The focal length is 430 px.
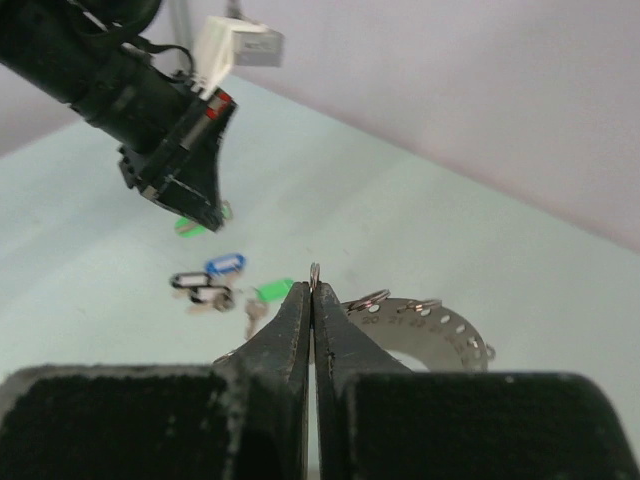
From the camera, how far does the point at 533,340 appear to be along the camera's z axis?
48.5 cm

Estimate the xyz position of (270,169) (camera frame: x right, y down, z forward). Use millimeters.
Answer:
(-76, -108, 664)

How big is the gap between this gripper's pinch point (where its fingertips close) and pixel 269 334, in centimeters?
5.5

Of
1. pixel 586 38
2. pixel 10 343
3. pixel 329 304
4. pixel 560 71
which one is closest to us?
pixel 329 304

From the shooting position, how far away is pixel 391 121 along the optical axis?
70.7 cm

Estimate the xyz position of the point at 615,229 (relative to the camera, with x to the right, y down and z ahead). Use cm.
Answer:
(40.4, -1.4, 58.9)

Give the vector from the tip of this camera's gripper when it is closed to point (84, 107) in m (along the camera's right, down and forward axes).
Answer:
(-0.152, -0.104, 0.129)

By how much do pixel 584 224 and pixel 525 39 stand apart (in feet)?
0.886

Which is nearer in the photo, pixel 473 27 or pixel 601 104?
pixel 601 104

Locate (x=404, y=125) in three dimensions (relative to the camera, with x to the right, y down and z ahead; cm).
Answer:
(13.6, -18.5, 69.8)

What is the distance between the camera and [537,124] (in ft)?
1.879

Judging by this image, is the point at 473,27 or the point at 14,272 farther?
the point at 473,27

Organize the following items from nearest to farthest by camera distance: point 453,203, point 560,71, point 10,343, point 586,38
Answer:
point 10,343 < point 586,38 < point 560,71 < point 453,203

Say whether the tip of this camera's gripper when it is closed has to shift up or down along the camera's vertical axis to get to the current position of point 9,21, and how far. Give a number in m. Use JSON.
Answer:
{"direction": "up", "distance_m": 0.141}

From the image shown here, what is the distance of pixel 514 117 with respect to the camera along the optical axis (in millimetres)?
585

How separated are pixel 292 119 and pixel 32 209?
1.397 ft

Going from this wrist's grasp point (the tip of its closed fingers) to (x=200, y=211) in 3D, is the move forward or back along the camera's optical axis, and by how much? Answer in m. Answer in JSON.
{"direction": "forward", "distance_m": 0.220}

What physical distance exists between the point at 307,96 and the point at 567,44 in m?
0.424

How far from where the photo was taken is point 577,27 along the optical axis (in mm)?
485

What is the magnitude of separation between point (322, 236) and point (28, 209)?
405mm

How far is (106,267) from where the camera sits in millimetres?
522

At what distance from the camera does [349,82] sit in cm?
71.4

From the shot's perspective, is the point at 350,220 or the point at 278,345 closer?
the point at 278,345

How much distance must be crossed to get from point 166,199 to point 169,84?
0.088 meters

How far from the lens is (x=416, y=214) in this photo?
0.613 meters

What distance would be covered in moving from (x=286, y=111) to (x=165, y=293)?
16.56 inches

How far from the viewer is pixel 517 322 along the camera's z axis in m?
0.500
